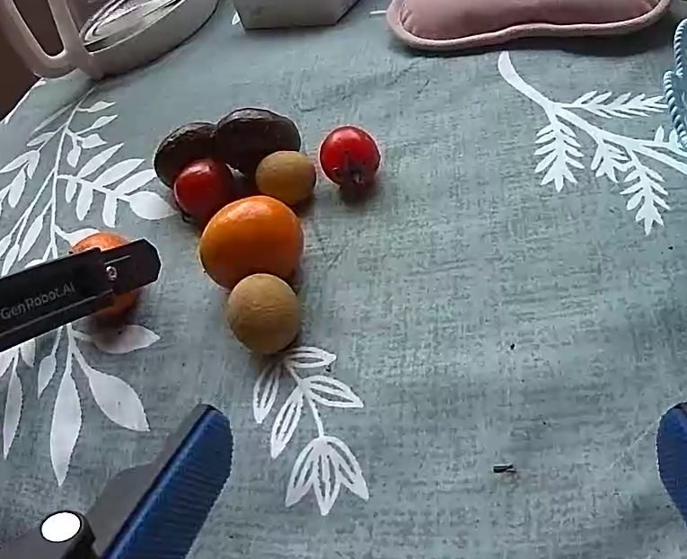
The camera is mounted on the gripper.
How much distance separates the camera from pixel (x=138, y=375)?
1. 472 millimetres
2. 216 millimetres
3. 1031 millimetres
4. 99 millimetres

2

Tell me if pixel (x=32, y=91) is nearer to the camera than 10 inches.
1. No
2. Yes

1

